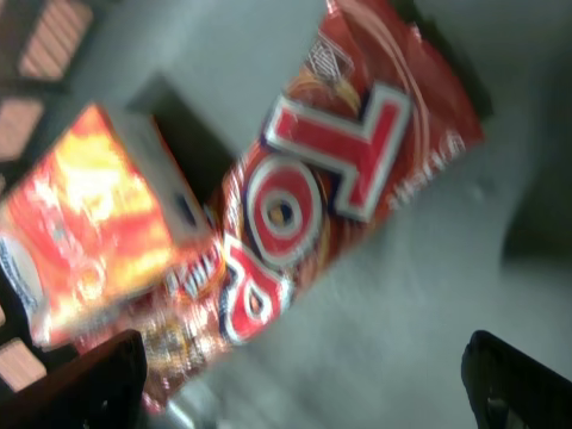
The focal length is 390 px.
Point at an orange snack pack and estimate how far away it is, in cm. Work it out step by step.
Location: (97, 224)
Edge pixels: (50, 152), (129, 297)
Apparent size = √((129 − 50)² + (297 − 152)²) = 165 px
Actual size ≈ 5.0 cm
Distance = focal length × actual size / apparent size = 390 × 5.0 / 165 = 11.8 cm
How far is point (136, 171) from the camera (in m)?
0.11
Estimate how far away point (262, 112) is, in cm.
12.2
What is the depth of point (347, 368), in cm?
13.5
